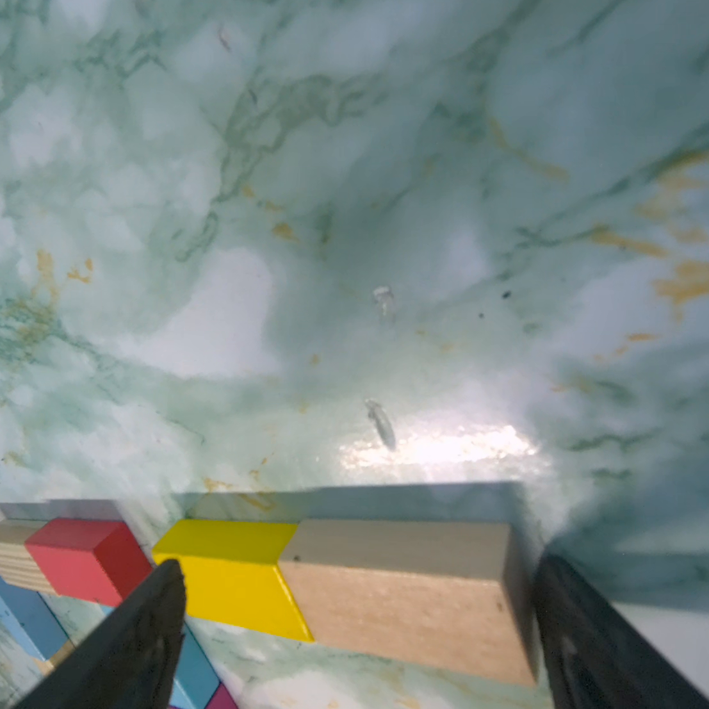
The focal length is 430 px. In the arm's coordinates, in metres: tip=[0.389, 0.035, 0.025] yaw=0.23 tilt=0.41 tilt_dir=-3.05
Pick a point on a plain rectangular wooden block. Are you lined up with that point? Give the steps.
Plain rectangular wooden block: pixel (414, 593)
Going straight down, the gripper lands at: (361, 565)
Error right in the image ≈ 0.013 m
Error up in the image ≈ -0.001 m
Image right, in the arm's axes = (cos(yaw), sin(yaw)) = (cos(0.23), sin(0.23)) = (0.974, 0.228)
Image up, in the arm's axes = (-sin(yaw), cos(yaw)) = (-0.228, 0.974)
Move = error right · image right + error up · image up = 0.013 · (0.974, 0.228) + (-0.001) · (-0.228, 0.974) = (0.013, 0.002) m
New position = tip + move = (0.389, 0.035) + (0.013, 0.002) = (0.402, 0.037) m
Distance to move = √(0.013² + 0.002²) = 0.013 m
Lined up (within 0.02 m)? 0.013 < 0.02, so yes
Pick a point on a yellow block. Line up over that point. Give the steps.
Yellow block: pixel (227, 553)
Going straight down, the gripper lands at: (361, 565)
Error right in the image ≈ -0.043 m
Error up in the image ≈ -0.018 m (measured parallel to the ground, though from here the point appears above the landing spot)
Image right, in the arm's axes = (cos(yaw), sin(yaw)) = (cos(0.23), sin(0.23)) = (0.974, 0.228)
Image up, in the arm's axes = (-sin(yaw), cos(yaw)) = (-0.228, 0.974)
Move = error right · image right + error up · image up = -0.043 · (0.974, 0.228) + (-0.018) · (-0.228, 0.974) = (-0.038, -0.027) m
New position = tip + move = (0.389, 0.035) + (-0.038, -0.027) = (0.351, 0.008) m
Distance to move = √((-0.038)² + (-0.027)²) = 0.047 m
Lined up to begin with (within 0.02 m)? 0.047 ≥ 0.02, so no
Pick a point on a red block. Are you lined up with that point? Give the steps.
Red block: pixel (94, 563)
Going straight down, the gripper lands at: (361, 565)
Error right in the image ≈ -0.111 m
Error up in the image ≈ -0.055 m
Image right, in the arm's axes = (cos(yaw), sin(yaw)) = (cos(0.23), sin(0.23)) = (0.974, 0.228)
Image up, in the arm's axes = (-sin(yaw), cos(yaw)) = (-0.228, 0.974)
Move = error right · image right + error up · image up = -0.111 · (0.974, 0.228) + (-0.055) · (-0.228, 0.974) = (-0.096, -0.079) m
New position = tip + move = (0.389, 0.035) + (-0.096, -0.079) = (0.293, -0.044) m
Distance to move = √((-0.096)² + (-0.079)²) = 0.124 m
Lined up (within 0.02 m)? 0.124 ≥ 0.02, so no
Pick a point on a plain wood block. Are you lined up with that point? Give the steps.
Plain wood block: pixel (0, 542)
Going straight down, the gripper lands at: (361, 565)
Error right in the image ≈ -0.188 m
Error up in the image ≈ -0.081 m (measured parallel to the ground, though from here the point appears above the landing spot)
Image right, in the arm's axes = (cos(yaw), sin(yaw)) = (cos(0.23), sin(0.23)) = (0.974, 0.228)
Image up, in the arm's axes = (-sin(yaw), cos(yaw)) = (-0.228, 0.974)
Move = error right · image right + error up · image up = -0.188 · (0.974, 0.228) + (-0.081) · (-0.228, 0.974) = (-0.165, -0.122) m
New position = tip + move = (0.389, 0.035) + (-0.165, -0.122) = (0.224, -0.087) m
Distance to move = √((-0.165)² + (-0.122)²) = 0.205 m
Lined up (within 0.02 m)? 0.205 ≥ 0.02, so no
